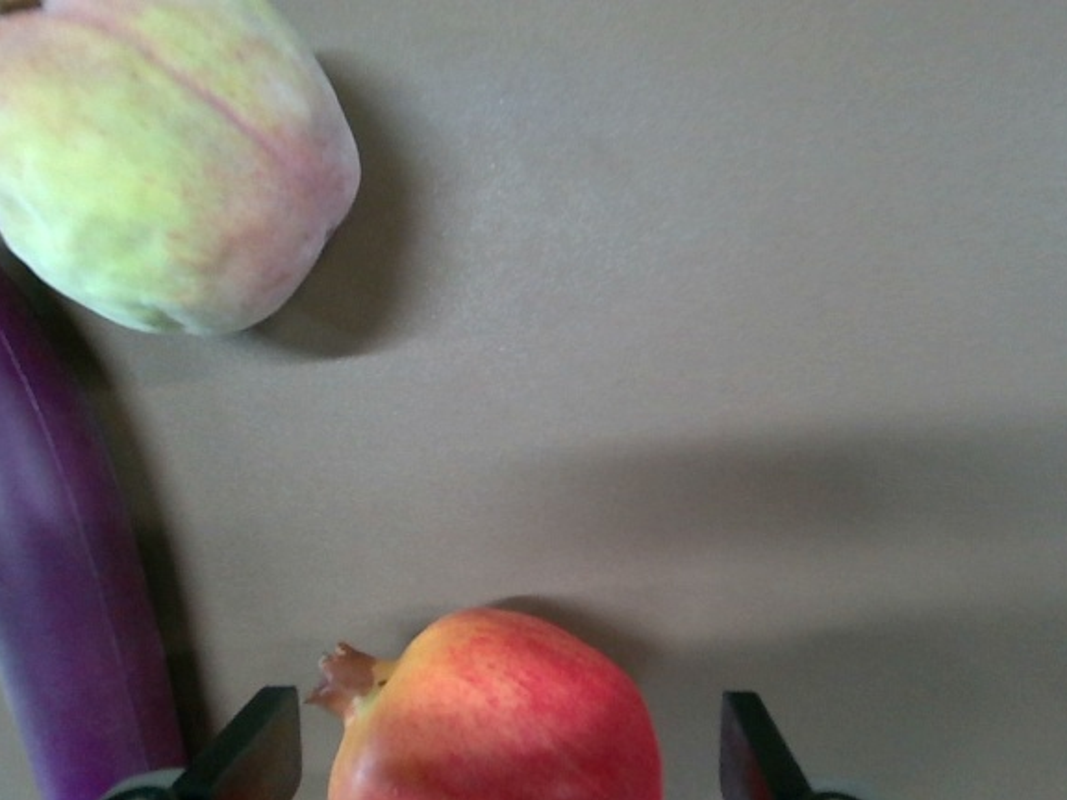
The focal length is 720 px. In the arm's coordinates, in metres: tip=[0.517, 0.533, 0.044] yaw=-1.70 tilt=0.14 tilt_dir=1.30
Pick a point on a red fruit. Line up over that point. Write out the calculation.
Red fruit: pixel (495, 767)
Going straight down, the gripper lands at: (516, 708)
Gap right in the image ≈ -0.001 m
Gap up in the image ≈ -0.003 m
Image right, in the arm's axes = (cos(yaw), sin(yaw)) = (cos(-1.70), sin(-1.70)) = (-0.129, -0.992)
Image up, in the arm's axes = (-sin(yaw), cos(yaw)) = (0.992, -0.129)
Move = gap right × image right + gap up × image up = -0.001 × (-0.129, -0.992) + (-0.003) × (0.992, -0.129) = (-0.003, 0.001) m
Goal = tip + move = (0.517, 0.533) + (-0.003, 0.001) = (0.514, 0.534) m
Length of the move = √((-0.003)² + 0.001²) = 0.003 m
Lined up before moving (within 0.02 m)? 0.003 < 0.02, so yes
